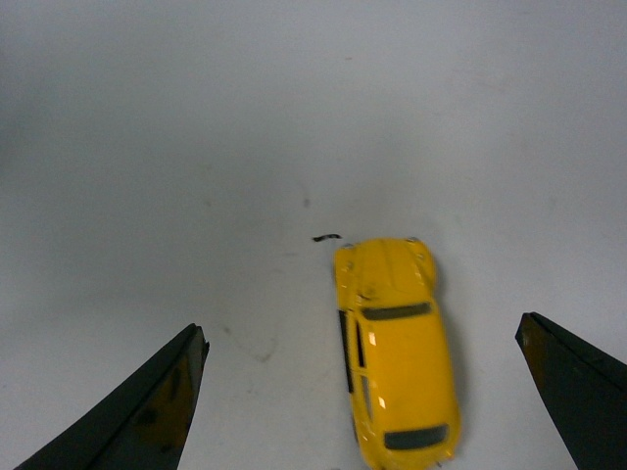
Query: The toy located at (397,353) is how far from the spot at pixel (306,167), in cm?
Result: 11.7
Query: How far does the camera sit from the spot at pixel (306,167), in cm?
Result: 22.6
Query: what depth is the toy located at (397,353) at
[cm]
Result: 16.0
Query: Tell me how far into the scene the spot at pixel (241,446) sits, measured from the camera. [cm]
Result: 18.0
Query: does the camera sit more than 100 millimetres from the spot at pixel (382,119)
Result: Yes
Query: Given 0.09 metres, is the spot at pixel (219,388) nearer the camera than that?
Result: No
